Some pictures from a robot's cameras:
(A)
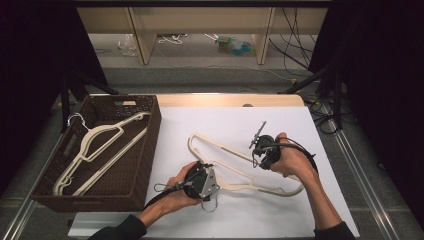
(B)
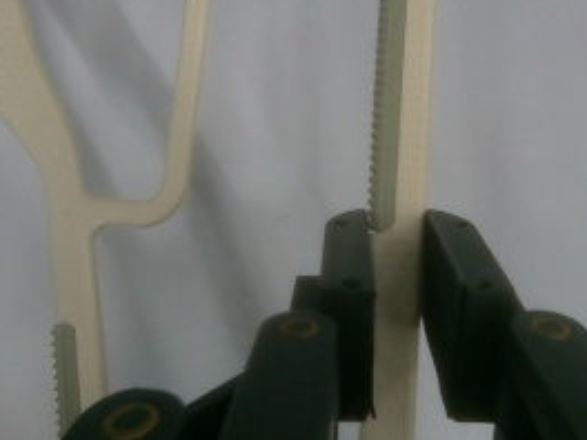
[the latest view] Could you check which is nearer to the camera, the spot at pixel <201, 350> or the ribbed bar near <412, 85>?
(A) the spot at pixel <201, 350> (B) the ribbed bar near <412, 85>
B
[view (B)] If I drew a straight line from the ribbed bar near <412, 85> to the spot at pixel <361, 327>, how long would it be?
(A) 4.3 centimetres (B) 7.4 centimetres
A
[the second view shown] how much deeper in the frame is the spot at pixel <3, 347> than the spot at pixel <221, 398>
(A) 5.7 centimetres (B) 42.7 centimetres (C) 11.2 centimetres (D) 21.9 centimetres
C
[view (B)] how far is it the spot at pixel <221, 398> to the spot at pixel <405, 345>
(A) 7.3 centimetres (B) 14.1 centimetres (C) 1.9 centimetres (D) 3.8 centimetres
D
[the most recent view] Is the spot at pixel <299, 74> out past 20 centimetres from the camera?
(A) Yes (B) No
B
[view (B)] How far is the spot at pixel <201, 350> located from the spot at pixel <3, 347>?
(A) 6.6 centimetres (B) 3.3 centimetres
A
